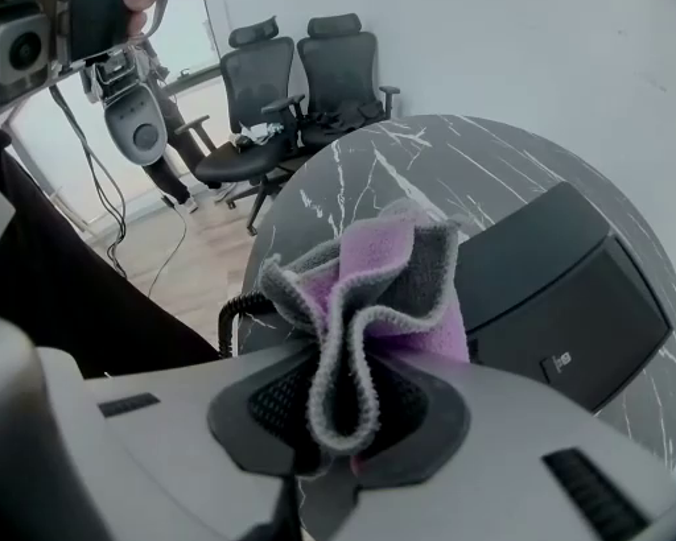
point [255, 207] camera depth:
1174 mm
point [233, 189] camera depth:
1326 mm
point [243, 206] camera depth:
1346 mm
